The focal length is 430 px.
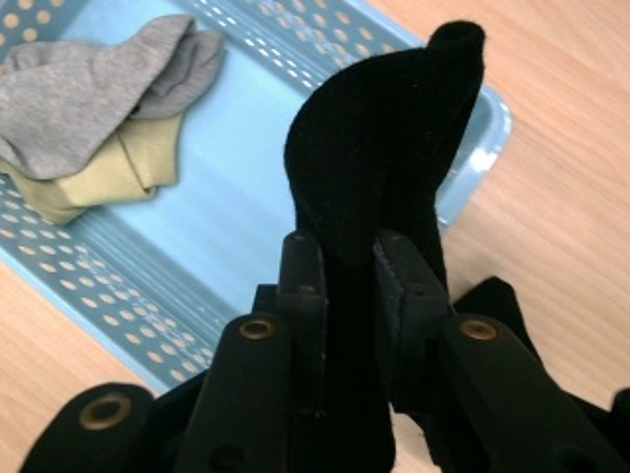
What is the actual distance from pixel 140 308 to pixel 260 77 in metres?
0.169

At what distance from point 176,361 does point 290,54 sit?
207 mm

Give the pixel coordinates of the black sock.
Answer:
(388, 127)

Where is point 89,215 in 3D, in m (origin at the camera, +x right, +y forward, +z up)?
(-0.155, 0.290, 0.014)

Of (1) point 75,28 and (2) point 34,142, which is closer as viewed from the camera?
(2) point 34,142

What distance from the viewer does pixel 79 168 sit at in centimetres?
27.2

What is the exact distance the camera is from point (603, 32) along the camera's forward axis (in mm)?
285

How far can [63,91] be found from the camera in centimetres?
25.3

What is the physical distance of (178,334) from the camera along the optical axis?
259 millimetres

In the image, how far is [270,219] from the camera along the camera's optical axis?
28.6 cm

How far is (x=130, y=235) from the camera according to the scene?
11.39 inches

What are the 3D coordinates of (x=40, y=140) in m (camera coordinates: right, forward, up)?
(-0.171, 0.262, 0.060)

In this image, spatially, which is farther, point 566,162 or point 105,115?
point 566,162

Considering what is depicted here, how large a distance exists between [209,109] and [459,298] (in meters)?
0.208

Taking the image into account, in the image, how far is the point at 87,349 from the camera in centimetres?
28.9

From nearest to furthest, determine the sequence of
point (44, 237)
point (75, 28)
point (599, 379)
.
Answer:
point (44, 237), point (599, 379), point (75, 28)

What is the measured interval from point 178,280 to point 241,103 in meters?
0.127

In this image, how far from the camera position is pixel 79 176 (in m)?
0.274
